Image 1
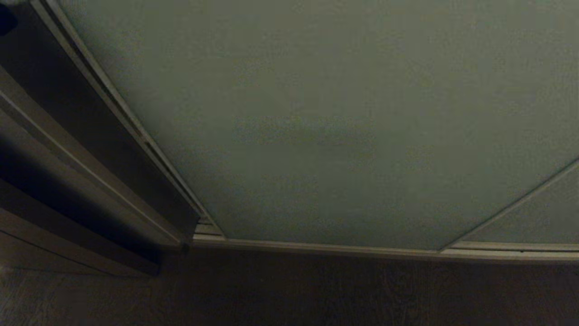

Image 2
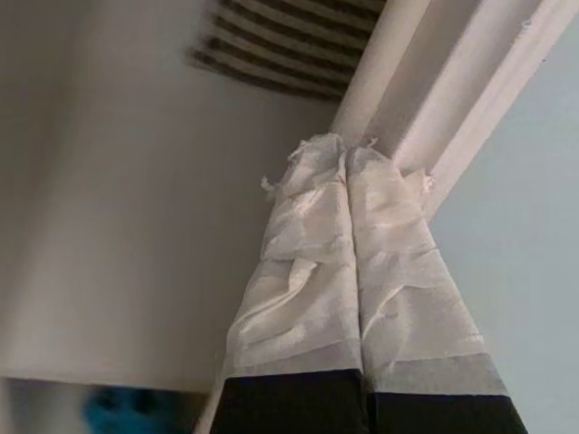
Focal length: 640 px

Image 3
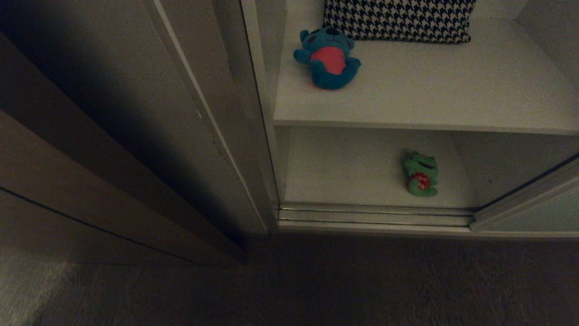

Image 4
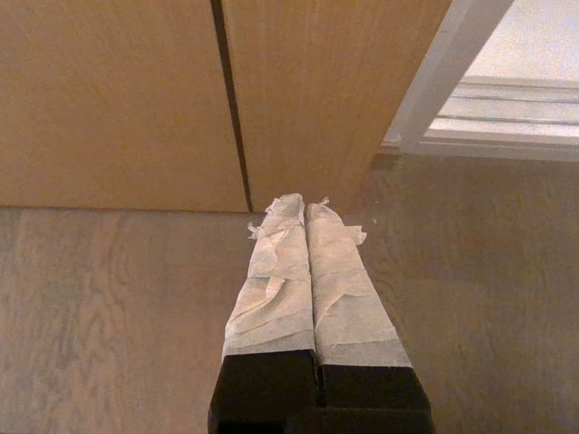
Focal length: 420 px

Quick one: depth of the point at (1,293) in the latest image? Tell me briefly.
That's 64.3 cm.

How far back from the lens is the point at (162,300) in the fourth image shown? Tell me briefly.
That's 65.0 cm.

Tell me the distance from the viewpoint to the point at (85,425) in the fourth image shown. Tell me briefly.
It's about 58.9 cm away.

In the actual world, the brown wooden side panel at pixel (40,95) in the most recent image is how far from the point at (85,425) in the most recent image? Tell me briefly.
They're about 47.6 cm apart.

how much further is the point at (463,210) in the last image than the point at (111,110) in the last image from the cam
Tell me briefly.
It's 31.5 cm deeper.

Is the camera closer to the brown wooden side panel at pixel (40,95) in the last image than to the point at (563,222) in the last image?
Yes.

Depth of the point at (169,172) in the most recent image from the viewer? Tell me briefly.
Somewhere near 54.0 cm.

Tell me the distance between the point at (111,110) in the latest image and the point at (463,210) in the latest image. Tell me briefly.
~56.6 cm

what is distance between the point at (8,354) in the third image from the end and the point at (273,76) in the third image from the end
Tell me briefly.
That's roughly 32.0 cm.

